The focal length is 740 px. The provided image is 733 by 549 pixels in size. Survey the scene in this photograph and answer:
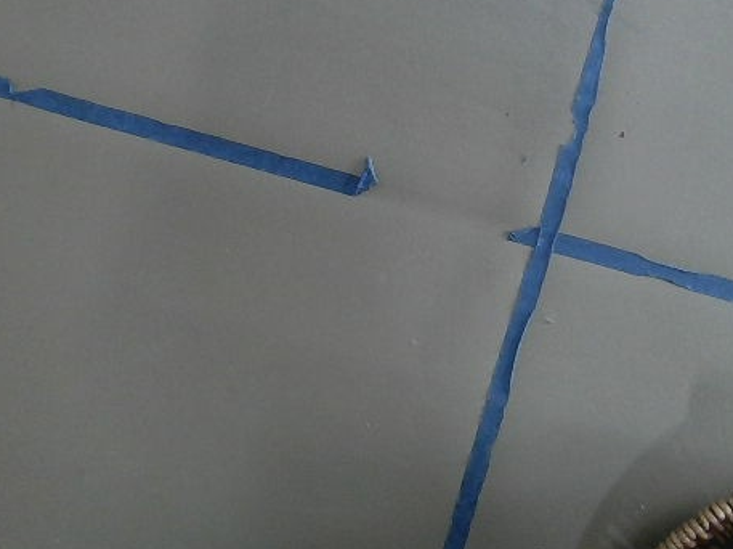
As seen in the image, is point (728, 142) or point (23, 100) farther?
point (23, 100)

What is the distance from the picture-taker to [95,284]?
368 mm

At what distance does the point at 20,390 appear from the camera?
0.37 meters

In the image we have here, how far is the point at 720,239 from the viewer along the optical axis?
1.124 feet

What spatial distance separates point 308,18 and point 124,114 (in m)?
0.10

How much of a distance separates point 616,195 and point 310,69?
0.16 metres

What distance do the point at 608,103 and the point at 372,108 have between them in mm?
111

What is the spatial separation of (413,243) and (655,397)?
0.14 m

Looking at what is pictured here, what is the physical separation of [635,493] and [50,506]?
0.935 ft

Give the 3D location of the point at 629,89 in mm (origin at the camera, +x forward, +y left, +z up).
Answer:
(342, -124, 87)

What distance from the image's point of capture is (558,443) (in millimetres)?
354

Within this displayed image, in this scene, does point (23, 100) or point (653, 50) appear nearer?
point (653, 50)

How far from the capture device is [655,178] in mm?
343

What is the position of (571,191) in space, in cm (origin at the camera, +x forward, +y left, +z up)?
(34.7, -9.7, 3.9)

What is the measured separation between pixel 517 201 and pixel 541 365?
0.08 metres

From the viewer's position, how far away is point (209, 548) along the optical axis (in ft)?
1.22

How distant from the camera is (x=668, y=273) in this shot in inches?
13.60

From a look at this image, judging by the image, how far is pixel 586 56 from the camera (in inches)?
13.47

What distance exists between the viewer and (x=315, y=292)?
360 mm

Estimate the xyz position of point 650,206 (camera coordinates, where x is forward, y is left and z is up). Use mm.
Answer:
(344, -134, 32)
